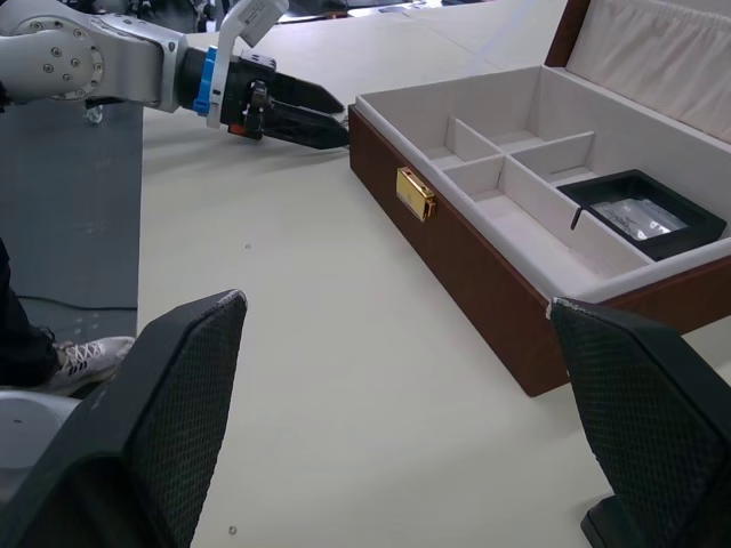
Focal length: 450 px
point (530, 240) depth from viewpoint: 26.8 centimetres
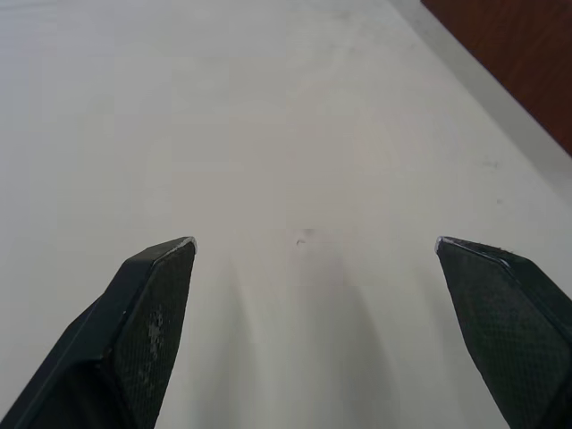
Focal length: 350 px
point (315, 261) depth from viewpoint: 14.0 centimetres
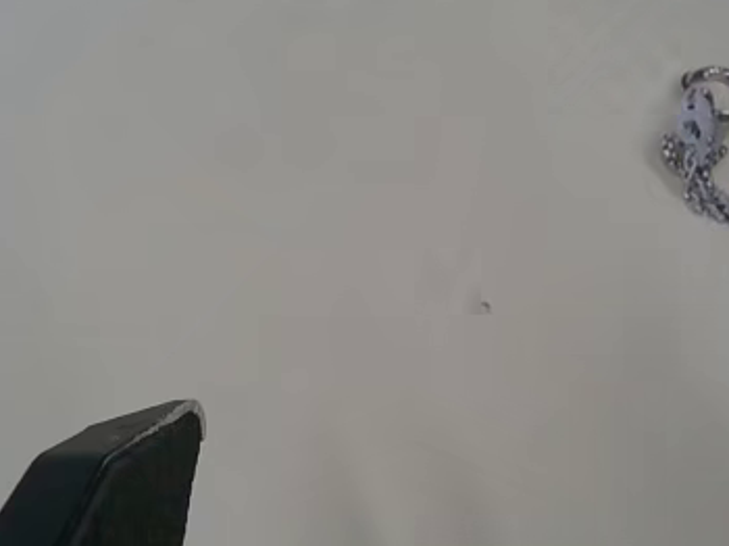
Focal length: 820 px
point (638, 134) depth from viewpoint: 20.1 centimetres
